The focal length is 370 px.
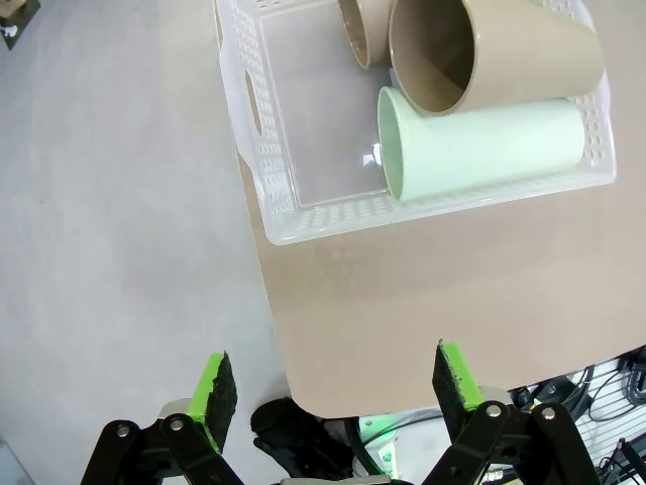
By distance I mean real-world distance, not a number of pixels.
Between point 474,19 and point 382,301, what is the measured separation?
0.854 ft

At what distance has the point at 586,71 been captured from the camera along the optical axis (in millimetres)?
181

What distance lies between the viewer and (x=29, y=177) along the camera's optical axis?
1240 mm

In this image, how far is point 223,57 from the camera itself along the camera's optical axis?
8.80 inches

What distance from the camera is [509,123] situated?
0.219 metres

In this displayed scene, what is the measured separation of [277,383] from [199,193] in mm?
783

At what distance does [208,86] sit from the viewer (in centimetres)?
110.6

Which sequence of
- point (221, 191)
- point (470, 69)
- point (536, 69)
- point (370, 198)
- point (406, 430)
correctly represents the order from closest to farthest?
point (536, 69)
point (470, 69)
point (370, 198)
point (406, 430)
point (221, 191)

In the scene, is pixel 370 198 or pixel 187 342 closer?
pixel 370 198

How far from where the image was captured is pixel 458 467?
0.239 ft

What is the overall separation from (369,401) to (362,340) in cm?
7.9

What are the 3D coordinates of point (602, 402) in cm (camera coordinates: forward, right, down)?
(51.7, 54.5, 30.2)

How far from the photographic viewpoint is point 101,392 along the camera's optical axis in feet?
4.886

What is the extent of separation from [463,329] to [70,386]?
1991mm

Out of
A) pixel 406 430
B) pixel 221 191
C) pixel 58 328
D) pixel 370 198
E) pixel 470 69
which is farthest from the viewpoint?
pixel 58 328

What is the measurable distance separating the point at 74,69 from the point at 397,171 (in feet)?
4.934

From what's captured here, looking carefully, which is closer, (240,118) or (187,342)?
(240,118)

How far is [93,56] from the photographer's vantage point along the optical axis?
109.4cm

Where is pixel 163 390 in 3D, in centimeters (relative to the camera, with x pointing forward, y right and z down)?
(143.6, -70.8, 63.3)

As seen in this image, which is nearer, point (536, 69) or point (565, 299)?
point (536, 69)

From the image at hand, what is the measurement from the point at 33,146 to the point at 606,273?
1871 millimetres

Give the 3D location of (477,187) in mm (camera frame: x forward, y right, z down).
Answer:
(246, 112, -43)

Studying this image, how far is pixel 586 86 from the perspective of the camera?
193 mm
